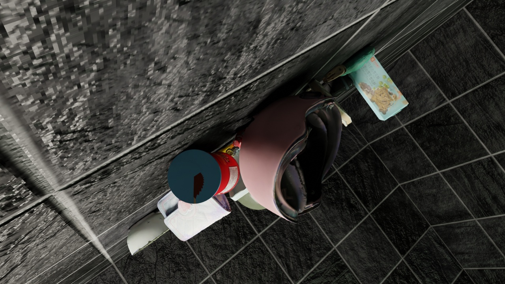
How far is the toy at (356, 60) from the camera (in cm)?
86.9
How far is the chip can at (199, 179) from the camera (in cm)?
64.1
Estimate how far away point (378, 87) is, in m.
0.910
